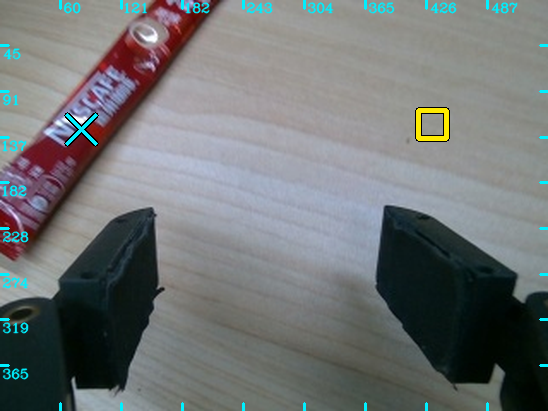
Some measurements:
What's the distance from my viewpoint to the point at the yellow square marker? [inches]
About 5.8 inches.
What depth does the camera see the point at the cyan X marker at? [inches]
About 5.2 inches.
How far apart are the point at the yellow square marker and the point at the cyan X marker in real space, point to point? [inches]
About 5.2 inches.
